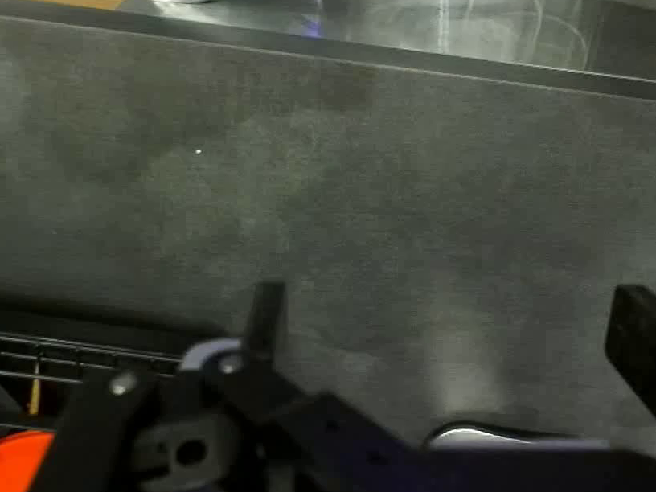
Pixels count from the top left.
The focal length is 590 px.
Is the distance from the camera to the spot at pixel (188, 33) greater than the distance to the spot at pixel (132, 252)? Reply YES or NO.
NO.
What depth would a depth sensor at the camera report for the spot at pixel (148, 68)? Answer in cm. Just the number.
35.5
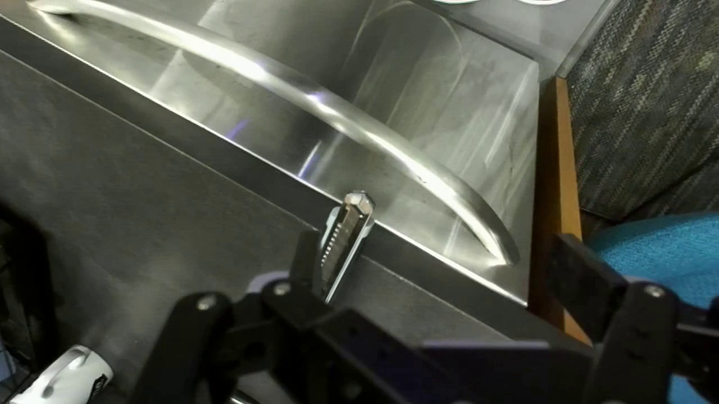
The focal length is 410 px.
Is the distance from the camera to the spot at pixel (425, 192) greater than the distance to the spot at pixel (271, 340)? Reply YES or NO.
YES.
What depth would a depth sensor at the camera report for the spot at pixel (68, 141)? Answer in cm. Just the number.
38.7
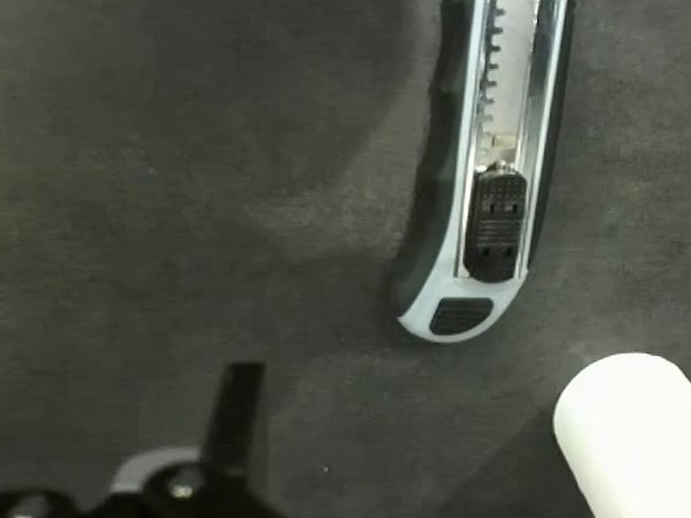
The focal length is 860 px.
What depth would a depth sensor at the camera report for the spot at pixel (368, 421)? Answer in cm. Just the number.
31.4
